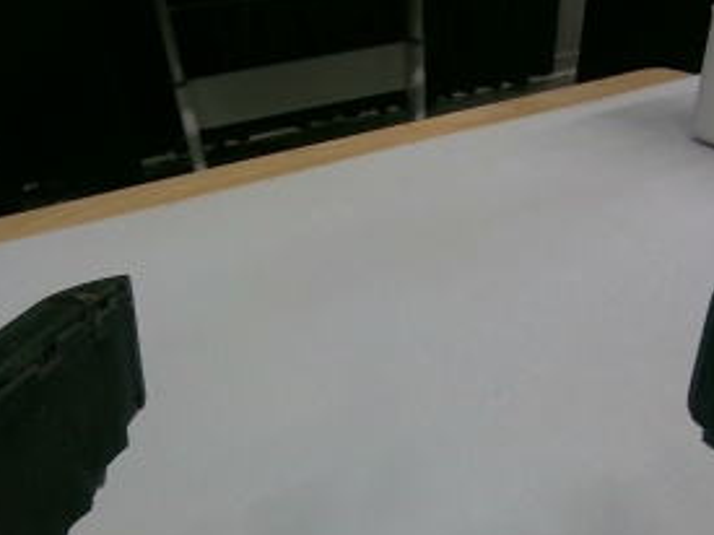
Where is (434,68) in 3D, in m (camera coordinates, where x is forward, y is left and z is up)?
(2.485, -0.341, 0.869)

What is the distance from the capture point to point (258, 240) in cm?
35.6

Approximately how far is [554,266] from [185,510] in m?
0.220

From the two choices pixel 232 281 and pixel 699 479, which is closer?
pixel 699 479

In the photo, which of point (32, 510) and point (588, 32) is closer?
point (32, 510)

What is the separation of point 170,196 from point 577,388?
358 mm

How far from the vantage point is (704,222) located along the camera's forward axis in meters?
0.336

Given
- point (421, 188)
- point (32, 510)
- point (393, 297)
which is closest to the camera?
point (32, 510)

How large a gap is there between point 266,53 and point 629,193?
5.337 ft

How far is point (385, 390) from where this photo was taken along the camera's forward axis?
9.42 inches

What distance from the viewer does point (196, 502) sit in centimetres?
20.0

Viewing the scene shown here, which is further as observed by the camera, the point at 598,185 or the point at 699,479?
the point at 598,185

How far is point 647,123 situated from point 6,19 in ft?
5.546

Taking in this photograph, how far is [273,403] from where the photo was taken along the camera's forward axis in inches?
9.39

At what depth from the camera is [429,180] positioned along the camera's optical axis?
413 mm

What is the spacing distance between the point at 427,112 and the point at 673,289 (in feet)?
7.498

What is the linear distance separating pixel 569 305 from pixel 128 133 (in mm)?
1571

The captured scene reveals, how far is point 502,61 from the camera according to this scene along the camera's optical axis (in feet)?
8.494

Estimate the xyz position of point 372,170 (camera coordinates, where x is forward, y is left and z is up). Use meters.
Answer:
(0.435, -0.012, 0.075)

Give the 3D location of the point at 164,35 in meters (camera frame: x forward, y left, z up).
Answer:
(1.530, 0.516, 0.624)

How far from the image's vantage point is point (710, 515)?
0.593 feet

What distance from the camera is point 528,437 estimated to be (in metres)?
0.213

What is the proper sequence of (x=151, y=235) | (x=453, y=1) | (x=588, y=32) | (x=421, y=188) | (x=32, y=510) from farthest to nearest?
(x=453, y=1)
(x=588, y=32)
(x=421, y=188)
(x=151, y=235)
(x=32, y=510)
